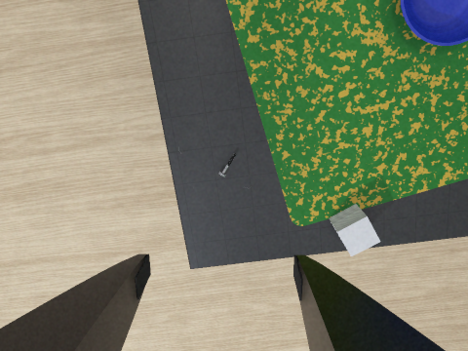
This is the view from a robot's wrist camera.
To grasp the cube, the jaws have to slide right.
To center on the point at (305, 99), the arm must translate right.
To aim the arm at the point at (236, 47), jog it 0.1 centimetres to the right and 11.4 centimetres up.
